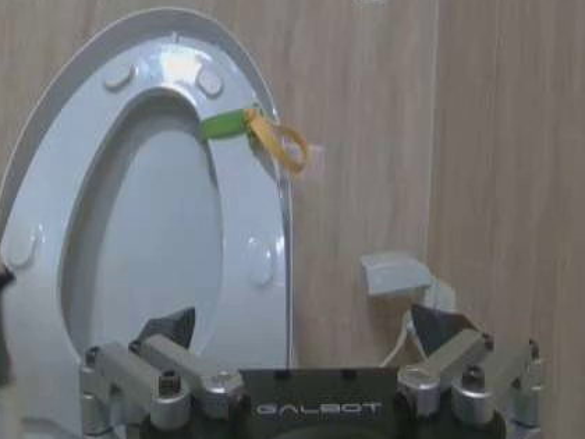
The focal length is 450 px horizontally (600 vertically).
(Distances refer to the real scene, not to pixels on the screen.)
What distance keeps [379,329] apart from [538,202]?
375 millimetres

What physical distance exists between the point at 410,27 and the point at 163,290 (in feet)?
2.063

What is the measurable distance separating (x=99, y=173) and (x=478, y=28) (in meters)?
0.653

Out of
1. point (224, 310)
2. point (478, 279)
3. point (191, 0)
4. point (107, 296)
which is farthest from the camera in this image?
point (191, 0)

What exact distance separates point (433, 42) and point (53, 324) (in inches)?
30.53

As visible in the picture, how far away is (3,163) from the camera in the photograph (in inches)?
34.16

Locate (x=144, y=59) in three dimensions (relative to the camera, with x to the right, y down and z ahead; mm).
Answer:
(-210, -170, 626)

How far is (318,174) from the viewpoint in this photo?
0.891 m

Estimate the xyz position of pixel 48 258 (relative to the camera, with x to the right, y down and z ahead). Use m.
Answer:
(-0.297, 0.035, 0.543)

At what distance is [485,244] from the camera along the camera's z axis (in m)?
0.726

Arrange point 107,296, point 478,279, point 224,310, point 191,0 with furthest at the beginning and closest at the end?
point 191,0
point 478,279
point 107,296
point 224,310

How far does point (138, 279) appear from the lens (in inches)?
23.87

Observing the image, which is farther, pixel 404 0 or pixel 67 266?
pixel 404 0

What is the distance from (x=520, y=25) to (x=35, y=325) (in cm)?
71.2

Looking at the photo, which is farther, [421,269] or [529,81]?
[421,269]

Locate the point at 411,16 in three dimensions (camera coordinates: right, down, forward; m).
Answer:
(0.243, -0.312, 0.909)

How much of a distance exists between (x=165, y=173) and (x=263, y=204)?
0.163m

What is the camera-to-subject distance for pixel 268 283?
0.537 m

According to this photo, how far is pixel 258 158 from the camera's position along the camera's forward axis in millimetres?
583

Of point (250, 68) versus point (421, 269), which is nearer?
point (250, 68)

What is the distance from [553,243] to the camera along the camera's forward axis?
1.801ft

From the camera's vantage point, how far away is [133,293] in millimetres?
603

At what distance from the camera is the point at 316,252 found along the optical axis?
34.85 inches
